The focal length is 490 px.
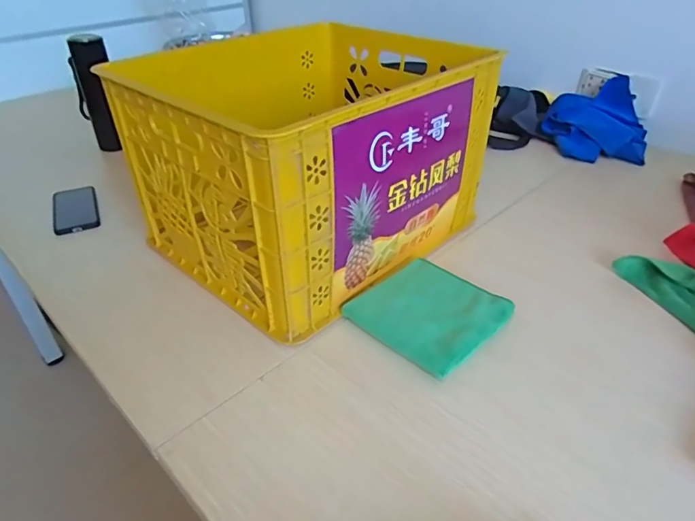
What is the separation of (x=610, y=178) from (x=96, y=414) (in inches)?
78.71

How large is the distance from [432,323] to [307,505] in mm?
259

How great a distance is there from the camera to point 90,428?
202.1cm

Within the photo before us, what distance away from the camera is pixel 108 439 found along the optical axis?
2.076 m

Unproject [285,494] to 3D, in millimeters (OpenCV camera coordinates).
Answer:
(-62, 234, 486)

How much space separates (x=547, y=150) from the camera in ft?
3.922

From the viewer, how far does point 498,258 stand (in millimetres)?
797

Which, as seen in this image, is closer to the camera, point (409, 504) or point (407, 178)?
point (409, 504)

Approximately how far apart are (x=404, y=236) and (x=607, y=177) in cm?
59.4

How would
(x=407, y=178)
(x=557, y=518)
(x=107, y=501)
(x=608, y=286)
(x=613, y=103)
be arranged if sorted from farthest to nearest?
1. (x=107, y=501)
2. (x=613, y=103)
3. (x=608, y=286)
4. (x=407, y=178)
5. (x=557, y=518)

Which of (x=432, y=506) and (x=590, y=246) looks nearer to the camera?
(x=432, y=506)

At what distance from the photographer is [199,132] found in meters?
0.558

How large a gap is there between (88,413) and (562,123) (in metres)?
2.003

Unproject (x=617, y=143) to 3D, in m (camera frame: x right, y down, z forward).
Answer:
(0.647, -0.280, 1.167)

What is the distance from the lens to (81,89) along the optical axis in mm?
1224

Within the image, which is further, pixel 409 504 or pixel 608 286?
pixel 608 286

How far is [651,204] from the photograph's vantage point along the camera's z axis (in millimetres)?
939

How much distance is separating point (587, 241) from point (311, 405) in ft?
1.844

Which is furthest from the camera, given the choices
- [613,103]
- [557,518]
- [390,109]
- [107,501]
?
[107,501]

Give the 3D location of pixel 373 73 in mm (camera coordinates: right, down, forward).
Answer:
(52, -367, 957)

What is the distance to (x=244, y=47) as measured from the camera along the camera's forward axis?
88.3 cm

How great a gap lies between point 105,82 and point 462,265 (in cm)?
59.8

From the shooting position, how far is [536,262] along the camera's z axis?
79.0 centimetres
